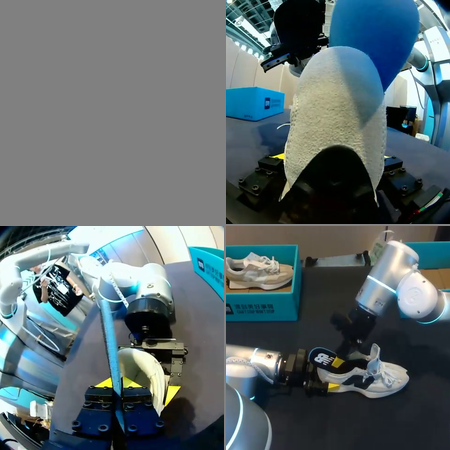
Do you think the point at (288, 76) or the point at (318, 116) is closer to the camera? point at (318, 116)
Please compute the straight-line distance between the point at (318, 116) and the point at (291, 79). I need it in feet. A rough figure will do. 9
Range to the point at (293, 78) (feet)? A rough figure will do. 8
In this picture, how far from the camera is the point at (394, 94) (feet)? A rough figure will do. 8
